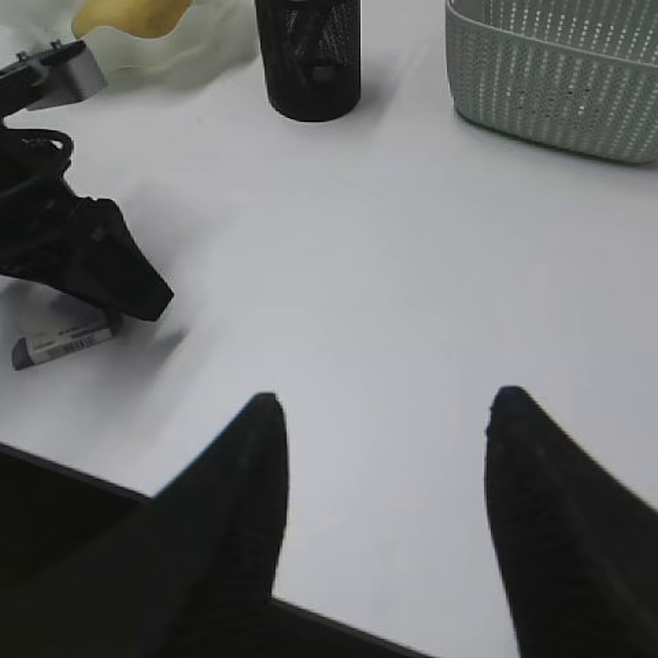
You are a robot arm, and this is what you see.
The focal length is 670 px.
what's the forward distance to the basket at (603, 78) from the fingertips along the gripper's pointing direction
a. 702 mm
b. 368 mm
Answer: b. 368 mm
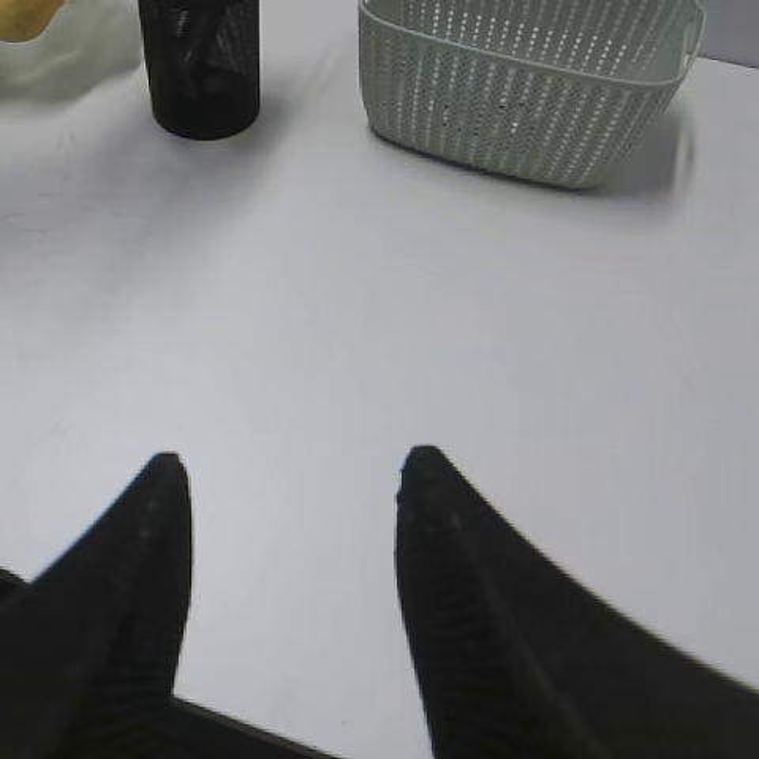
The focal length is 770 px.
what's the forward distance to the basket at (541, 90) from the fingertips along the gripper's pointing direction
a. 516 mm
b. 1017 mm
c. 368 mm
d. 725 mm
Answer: c. 368 mm
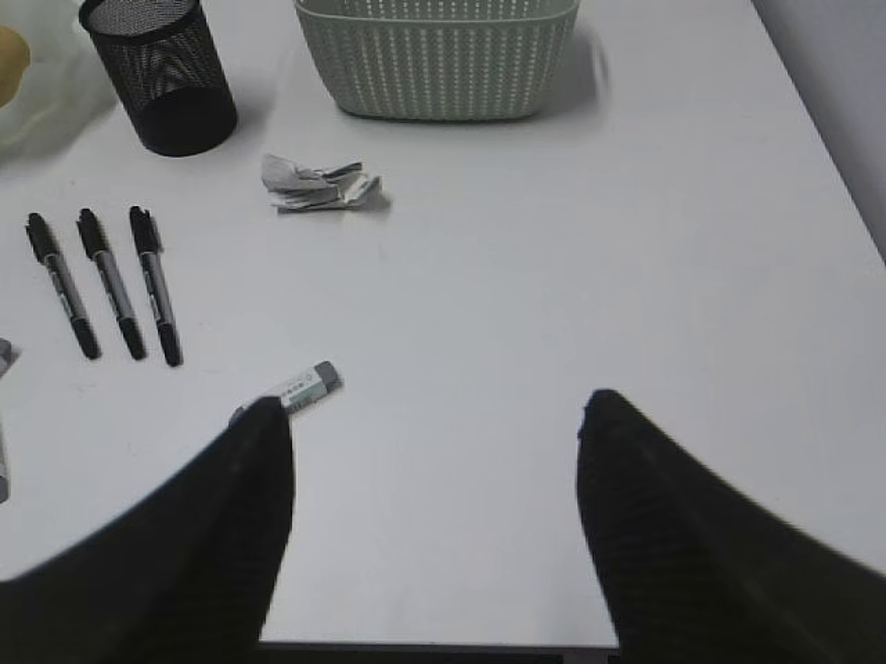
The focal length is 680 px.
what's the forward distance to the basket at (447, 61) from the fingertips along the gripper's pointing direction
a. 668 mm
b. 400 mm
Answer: b. 400 mm
